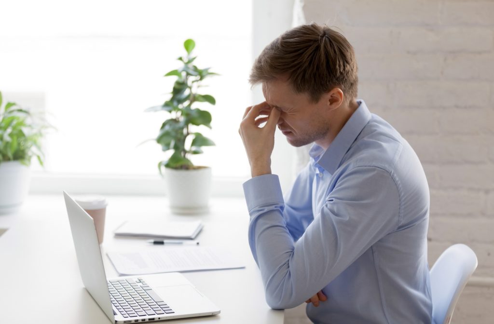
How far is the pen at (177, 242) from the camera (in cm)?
300.8
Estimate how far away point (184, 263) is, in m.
2.841
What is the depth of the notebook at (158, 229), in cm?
310.8
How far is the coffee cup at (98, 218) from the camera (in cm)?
296.2
